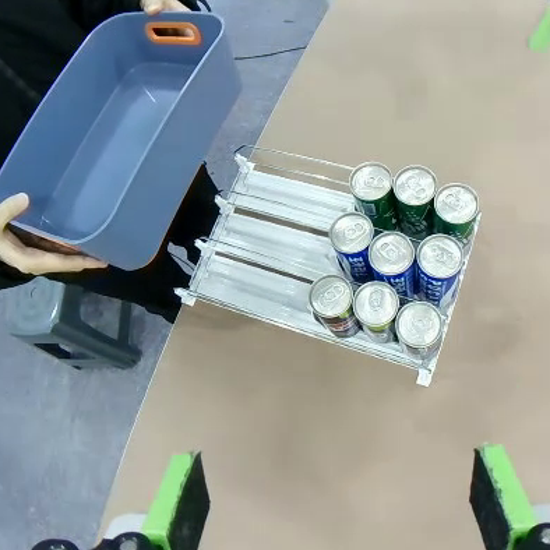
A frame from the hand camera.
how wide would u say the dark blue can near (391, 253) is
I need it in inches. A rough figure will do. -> Somewhere near 2 in.
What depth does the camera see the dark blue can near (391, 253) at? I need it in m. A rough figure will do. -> 0.55 m or so.
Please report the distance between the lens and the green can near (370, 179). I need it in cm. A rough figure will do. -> Depth: 58 cm.
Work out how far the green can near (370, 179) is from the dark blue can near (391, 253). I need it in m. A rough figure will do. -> That's roughly 0.10 m.
